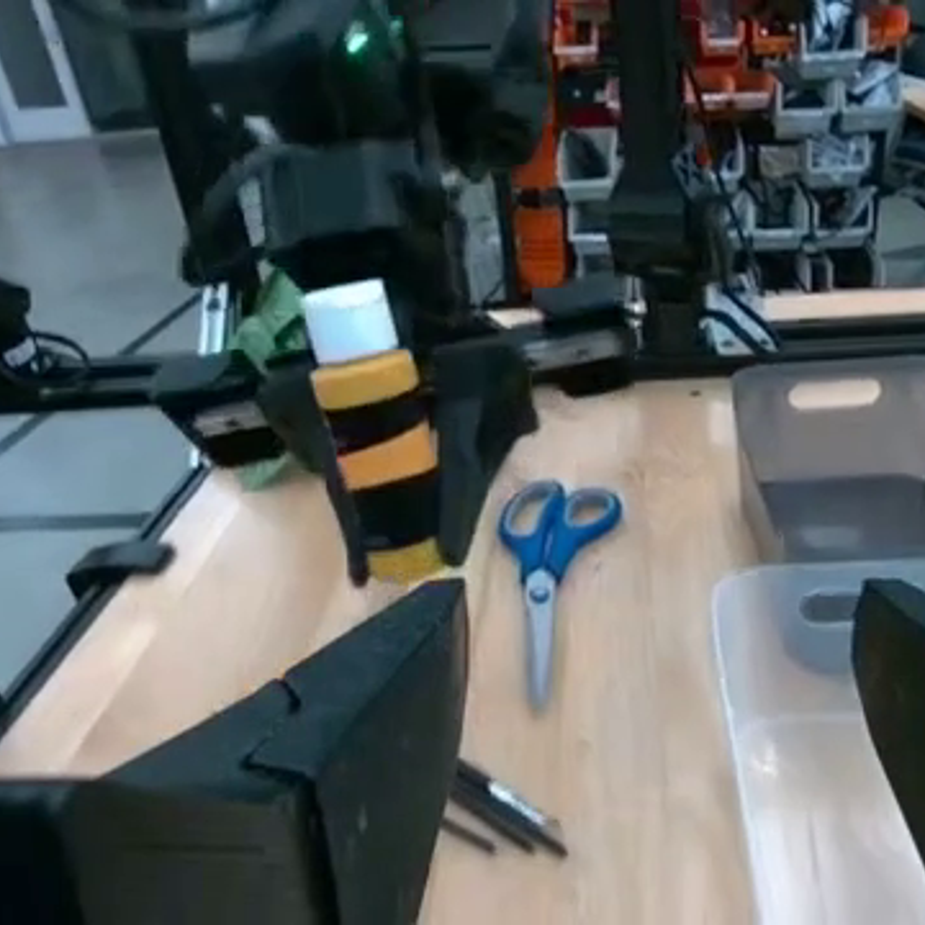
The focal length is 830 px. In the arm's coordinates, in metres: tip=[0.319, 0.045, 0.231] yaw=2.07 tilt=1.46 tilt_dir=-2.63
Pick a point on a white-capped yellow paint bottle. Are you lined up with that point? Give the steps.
White-capped yellow paint bottle: pixel (376, 422)
Going straight down, the gripper lands: below the image
Gap right in the image ≈ -0.080 m
Gap up in the image ≈ 0.160 m
Image right, in the arm's axes = (cos(yaw), sin(yaw)) = (cos(2.07), sin(2.07)) = (-0.479, 0.878)
Image up, in the arm's axes = (-sin(yaw), cos(yaw)) = (-0.878, -0.479)
Move = gap right * image right + gap up * image up = -0.080 * (-0.479, 0.878) + 0.160 * (-0.878, -0.479) = (-0.102, -0.147) m
Target = tip + move = (0.319, 0.045) + (-0.102, -0.147) = (0.217, -0.102) m
Length of the move = sqrt((-0.102)^2 + (-0.147)^2) = 0.179 m
Lined up (within 0.02 m)? 0.179 >= 0.02, so no
